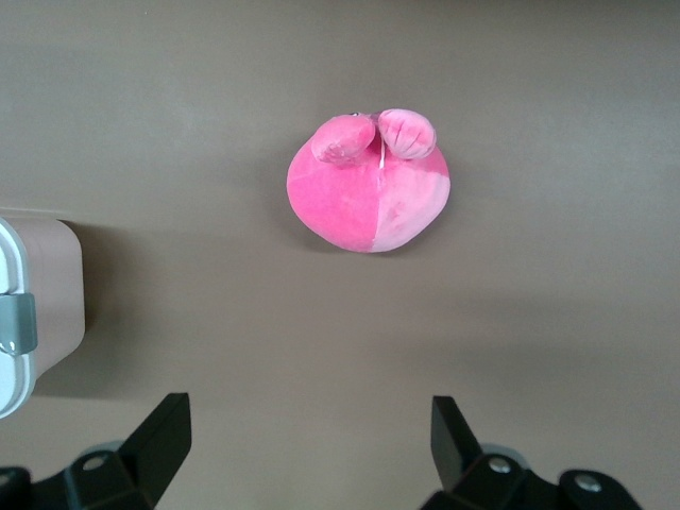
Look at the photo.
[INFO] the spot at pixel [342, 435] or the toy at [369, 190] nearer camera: toy at [369, 190]
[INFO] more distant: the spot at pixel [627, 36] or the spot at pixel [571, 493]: spot at pixel [627, 36]
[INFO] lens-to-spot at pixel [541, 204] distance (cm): 54
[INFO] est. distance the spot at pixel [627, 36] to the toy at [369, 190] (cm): 41
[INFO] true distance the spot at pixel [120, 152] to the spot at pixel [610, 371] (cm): 74
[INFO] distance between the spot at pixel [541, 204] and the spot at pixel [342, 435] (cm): 43
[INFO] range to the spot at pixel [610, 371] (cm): 58
